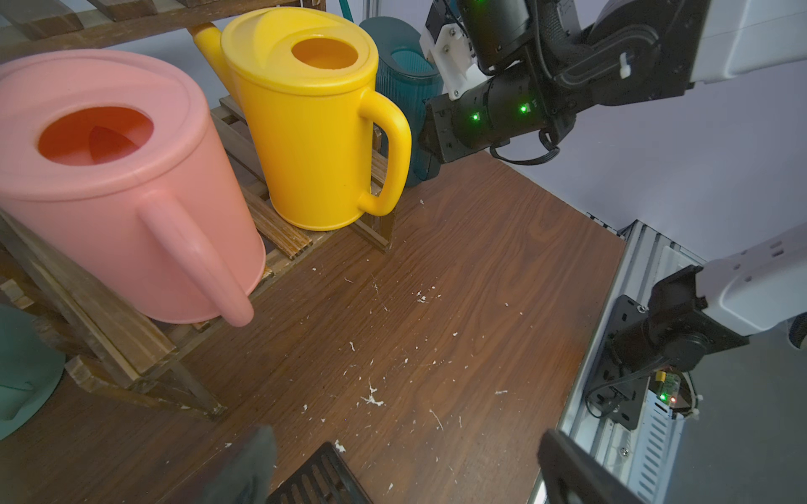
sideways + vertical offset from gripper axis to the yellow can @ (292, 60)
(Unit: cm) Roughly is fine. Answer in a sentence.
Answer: It's 7 centimetres left and 12 centimetres up in the gripper's frame.
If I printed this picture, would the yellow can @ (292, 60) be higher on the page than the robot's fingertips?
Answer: Yes.
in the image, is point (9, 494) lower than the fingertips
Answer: Yes.
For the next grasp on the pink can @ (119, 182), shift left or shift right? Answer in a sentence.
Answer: Horizontally, the pink can @ (119, 182) is offset from the gripper to the left.
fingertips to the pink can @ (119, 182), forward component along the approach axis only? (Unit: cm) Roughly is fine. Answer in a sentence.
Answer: Depth-wise, along the approach, the pink can @ (119, 182) lies in front of the fingers by 6 centimetres.
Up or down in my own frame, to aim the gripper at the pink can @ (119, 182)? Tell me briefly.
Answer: You'd move up.
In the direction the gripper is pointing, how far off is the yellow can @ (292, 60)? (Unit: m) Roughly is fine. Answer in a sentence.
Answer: Counting only the direction the gripper points, the yellow can @ (292, 60) is ahead of the jaw tips by 0.15 metres.
